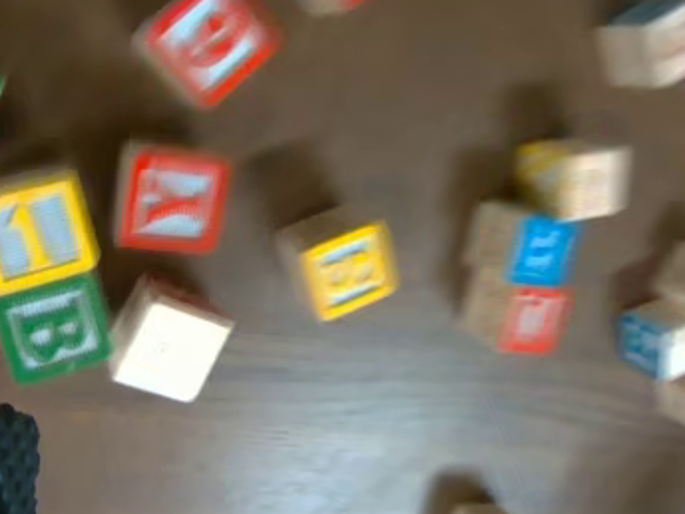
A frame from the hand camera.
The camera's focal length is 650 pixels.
Prompt: With scissors working up from the picture's bottom, which of the yellow cube at pixel column 26, row 220 or the pale yellow-edged cube at pixel column 174, row 331 do they reach first?
Response: the pale yellow-edged cube

Prompt: Which of the yellow cube at pixel column 26, row 220 or the pale yellow-edged cube at pixel column 174, row 331 would come nearer the other if slid rightward in the camera's view?
Response: the yellow cube

Prompt: Suppose a caption reads 'the yellow cube at pixel column 26, row 220 appears on the right side of the pale yellow-edged cube at pixel column 174, row 331'. Is the caption in error?
Response: yes

